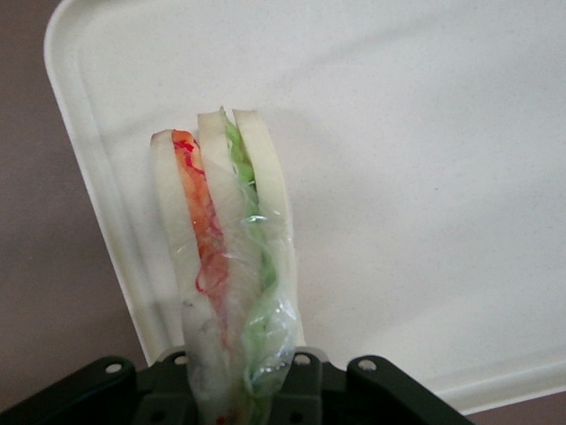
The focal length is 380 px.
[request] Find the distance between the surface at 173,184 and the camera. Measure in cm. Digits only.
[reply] 13.9
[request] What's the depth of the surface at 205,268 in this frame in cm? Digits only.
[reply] 12.5
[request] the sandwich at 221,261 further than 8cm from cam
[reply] Yes.
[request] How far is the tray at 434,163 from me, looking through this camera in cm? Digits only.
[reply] 20.4
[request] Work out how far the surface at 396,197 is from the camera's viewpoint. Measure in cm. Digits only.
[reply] 20.7
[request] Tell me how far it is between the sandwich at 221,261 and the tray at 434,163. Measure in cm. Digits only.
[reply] 13.5
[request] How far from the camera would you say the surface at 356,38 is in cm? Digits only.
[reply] 19.1
